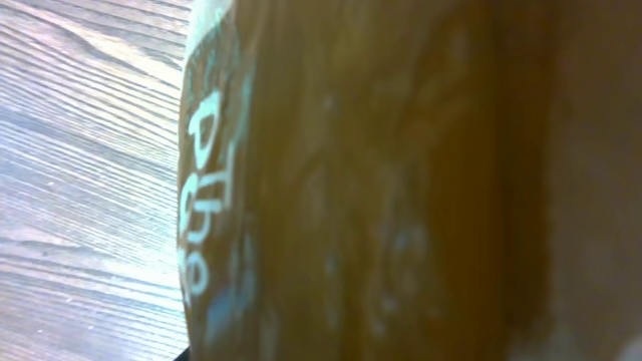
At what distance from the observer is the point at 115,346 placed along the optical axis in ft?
0.95

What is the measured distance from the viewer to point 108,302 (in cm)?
27.4

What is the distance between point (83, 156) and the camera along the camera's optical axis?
233mm

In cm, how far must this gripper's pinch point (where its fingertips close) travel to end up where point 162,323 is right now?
24.1

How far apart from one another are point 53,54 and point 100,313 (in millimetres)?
210

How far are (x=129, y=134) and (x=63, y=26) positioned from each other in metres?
0.08

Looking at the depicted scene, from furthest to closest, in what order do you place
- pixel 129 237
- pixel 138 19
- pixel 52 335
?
pixel 52 335 → pixel 129 237 → pixel 138 19

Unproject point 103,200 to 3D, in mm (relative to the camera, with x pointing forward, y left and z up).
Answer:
(243, 161, -16)

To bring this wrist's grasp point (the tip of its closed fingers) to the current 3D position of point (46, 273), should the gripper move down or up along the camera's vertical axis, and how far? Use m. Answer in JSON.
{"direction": "down", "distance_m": 0.045}

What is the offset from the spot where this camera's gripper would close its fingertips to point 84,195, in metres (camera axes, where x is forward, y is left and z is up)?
(0.148, 0.176, 0.023)

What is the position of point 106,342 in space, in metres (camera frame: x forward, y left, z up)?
(0.289, 0.190, -0.147)

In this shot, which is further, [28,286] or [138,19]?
[28,286]

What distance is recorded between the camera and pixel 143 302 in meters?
0.27

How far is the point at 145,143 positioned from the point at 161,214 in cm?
5.3

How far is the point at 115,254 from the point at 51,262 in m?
0.06

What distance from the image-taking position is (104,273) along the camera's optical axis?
0.27m

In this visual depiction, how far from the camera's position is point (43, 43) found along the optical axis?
0.21 m

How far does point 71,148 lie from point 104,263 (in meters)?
0.10

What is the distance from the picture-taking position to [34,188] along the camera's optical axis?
246mm

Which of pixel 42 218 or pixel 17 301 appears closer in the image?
pixel 42 218

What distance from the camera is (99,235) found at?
0.25m

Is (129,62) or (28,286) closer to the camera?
(129,62)

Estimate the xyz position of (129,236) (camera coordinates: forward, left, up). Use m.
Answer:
(0.250, 0.146, -0.044)

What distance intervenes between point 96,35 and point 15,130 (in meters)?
0.10

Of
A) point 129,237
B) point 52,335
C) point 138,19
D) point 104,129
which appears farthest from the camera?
point 52,335

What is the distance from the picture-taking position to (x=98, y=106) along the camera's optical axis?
220mm
